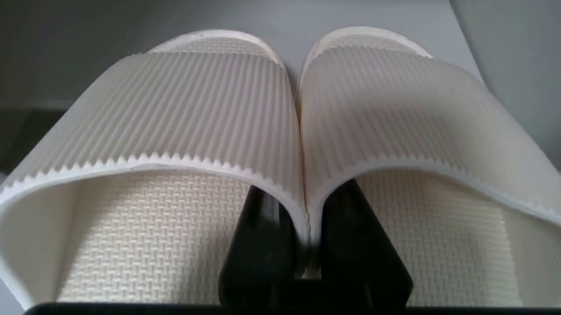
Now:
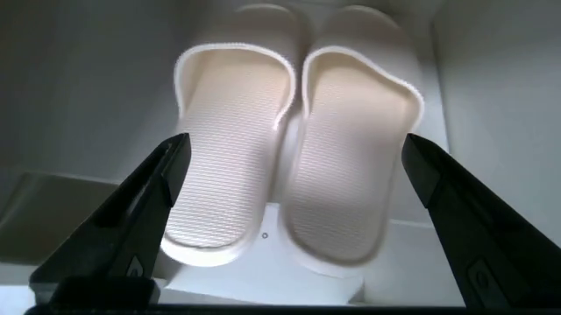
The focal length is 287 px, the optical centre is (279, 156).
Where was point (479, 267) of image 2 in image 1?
on the gripper
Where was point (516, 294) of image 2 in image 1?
on the gripper
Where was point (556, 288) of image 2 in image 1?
on the gripper
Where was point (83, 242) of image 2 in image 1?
on the gripper
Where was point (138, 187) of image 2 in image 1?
on the gripper
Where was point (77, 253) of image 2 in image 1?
on the gripper
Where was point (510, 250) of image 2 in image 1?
on the gripper
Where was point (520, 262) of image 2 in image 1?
on the gripper
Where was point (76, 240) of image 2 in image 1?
on the gripper
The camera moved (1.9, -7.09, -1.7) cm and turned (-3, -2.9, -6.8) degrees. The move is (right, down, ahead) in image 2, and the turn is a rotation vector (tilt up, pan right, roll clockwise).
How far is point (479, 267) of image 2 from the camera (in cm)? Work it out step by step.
Match in image 1: it moves with the camera, so can't triangulate
Depth ≈ 8.3 cm
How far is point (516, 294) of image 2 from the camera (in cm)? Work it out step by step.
Match in image 1: it moves with the camera, so can't triangulate
Depth ≈ 6.9 cm
